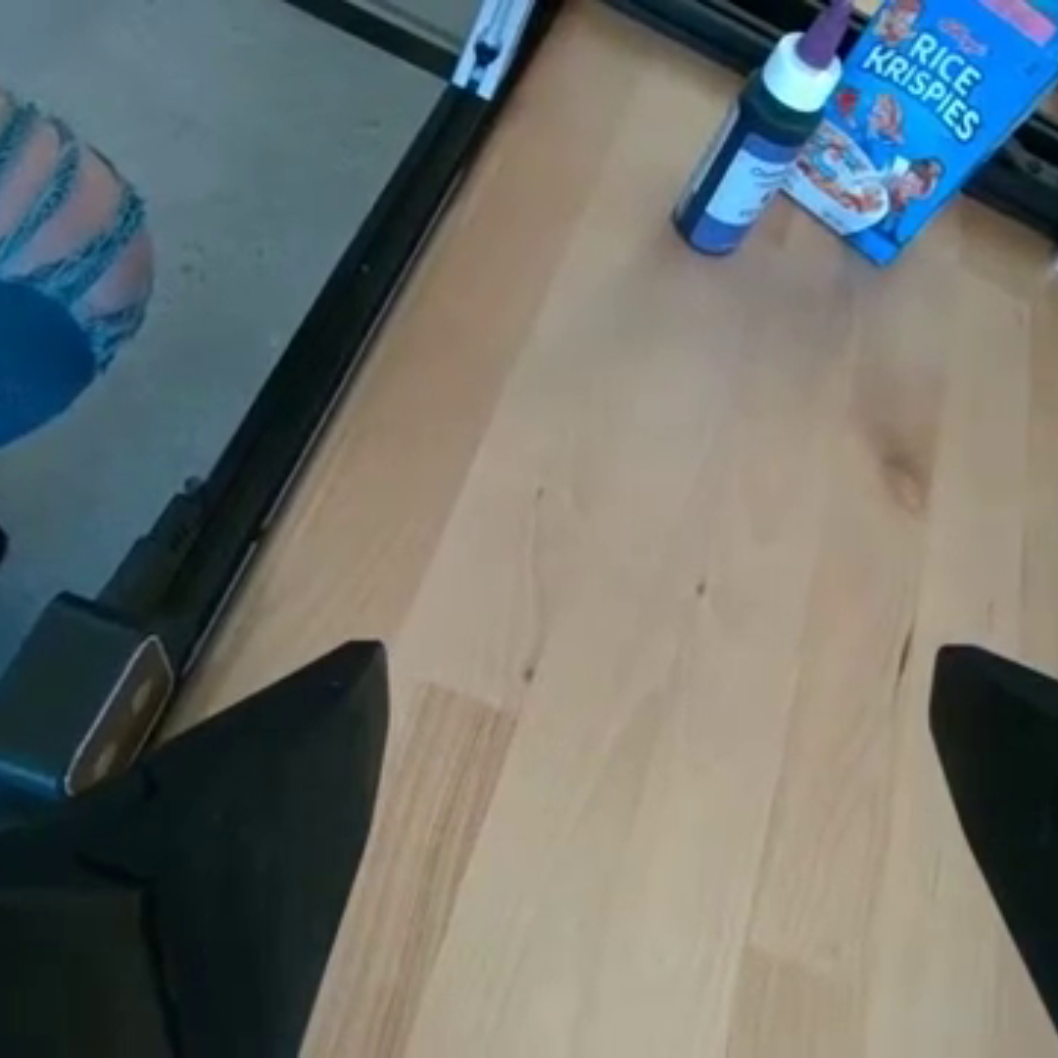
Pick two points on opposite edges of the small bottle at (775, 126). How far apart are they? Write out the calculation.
True size ≈ 3.1 cm
Opposite edges: (736, 104), (803, 142)
Size in the image = √((803 − 736)² + (142 − 104)²) = 77 px
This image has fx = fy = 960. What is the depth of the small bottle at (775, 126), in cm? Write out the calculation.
Depth = focal length × true size / size in the image = 960 × 3.1 / 77 = 38.6 cm
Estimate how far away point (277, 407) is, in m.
0.334
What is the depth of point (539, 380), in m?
0.378
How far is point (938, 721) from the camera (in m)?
0.106
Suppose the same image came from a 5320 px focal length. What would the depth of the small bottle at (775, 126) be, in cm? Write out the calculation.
Depth = focal length × true size / size in the image = 5320 × 3.1 / 77 = 214.2 cm
